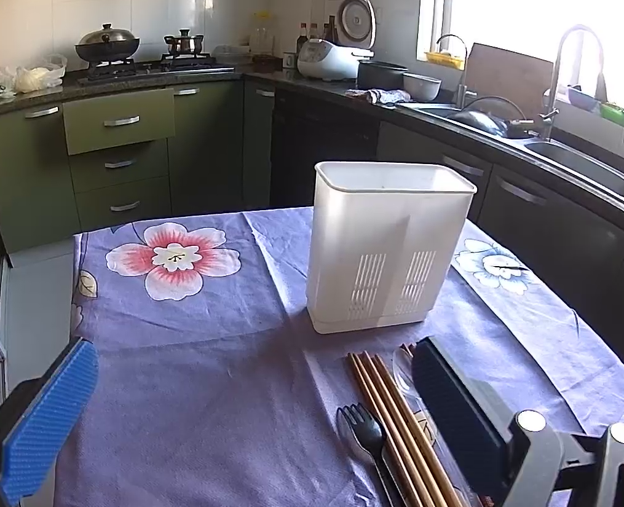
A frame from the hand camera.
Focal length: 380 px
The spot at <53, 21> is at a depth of 52.7 inches.
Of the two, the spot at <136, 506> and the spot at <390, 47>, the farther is the spot at <390, 47>.
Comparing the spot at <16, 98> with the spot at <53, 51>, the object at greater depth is the spot at <53, 51>.
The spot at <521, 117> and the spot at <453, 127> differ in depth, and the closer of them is the spot at <453, 127>.
